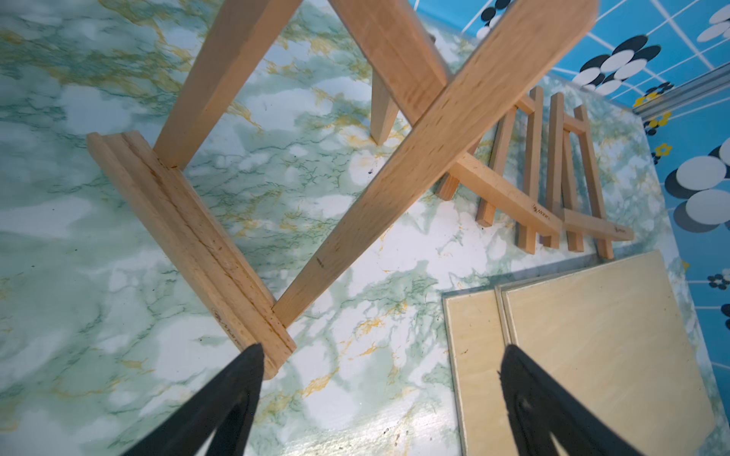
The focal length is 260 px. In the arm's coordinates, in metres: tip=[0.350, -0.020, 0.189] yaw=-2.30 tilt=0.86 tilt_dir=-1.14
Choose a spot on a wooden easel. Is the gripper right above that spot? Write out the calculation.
Wooden easel: at (449, 106)
Spot straight below the gripper: (301, 322)
Offset right in the picture ≈ 0.006 m
Offset up in the picture ≈ 0.075 m
Picture right, in the arm's axes = (cos(yaw), sin(yaw)) = (cos(-2.30), sin(-2.30)) = (-0.666, -0.746)
Picture up, in the arm's axes = (-sin(yaw), cos(yaw)) = (0.746, -0.666)
Move = offset right × picture right + offset up × picture up = 0.006 × (-0.666, -0.746) + 0.075 × (0.746, -0.666) = (0.052, -0.054) m
Goal = tip + move = (0.350, -0.020) + (0.052, -0.054) = (0.402, -0.074) m
Length of the move = √(0.052² + (-0.054)²) = 0.075 m
Lined up (within 0.02 m)? 0.075 ≥ 0.02, so no
